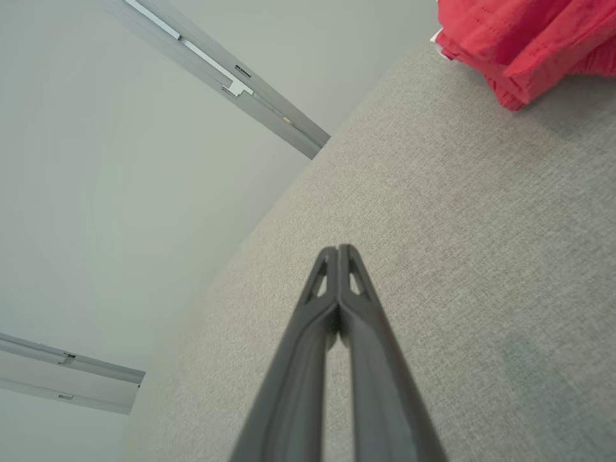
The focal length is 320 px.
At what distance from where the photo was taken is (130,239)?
827 mm

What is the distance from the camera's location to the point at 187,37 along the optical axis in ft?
1.959

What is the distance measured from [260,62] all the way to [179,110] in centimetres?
19.4

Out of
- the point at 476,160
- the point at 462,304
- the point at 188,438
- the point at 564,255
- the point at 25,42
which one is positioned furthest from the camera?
the point at 25,42

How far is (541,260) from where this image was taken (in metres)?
0.137

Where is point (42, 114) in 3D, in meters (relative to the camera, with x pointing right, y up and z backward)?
(-0.525, 0.231, -0.635)

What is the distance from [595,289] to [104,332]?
1.192 metres

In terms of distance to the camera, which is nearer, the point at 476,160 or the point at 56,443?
the point at 476,160

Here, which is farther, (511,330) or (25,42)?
(25,42)

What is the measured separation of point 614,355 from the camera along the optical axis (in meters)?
0.105

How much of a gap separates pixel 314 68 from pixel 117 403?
1.168 metres

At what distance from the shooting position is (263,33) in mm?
614

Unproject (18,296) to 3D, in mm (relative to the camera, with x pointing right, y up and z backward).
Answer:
(-792, -180, -879)

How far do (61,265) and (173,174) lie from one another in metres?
0.409

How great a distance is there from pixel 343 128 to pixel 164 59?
1.408 feet

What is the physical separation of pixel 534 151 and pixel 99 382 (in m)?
1.333

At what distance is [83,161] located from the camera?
69.8cm

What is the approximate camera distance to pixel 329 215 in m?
0.299

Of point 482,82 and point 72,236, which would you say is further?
point 72,236

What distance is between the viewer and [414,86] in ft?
0.972

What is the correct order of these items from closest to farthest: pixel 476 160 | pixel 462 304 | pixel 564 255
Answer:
pixel 564 255 < pixel 462 304 < pixel 476 160

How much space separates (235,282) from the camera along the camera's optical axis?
0.425 meters

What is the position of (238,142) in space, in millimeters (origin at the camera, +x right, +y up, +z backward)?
(-156, 199, -723)
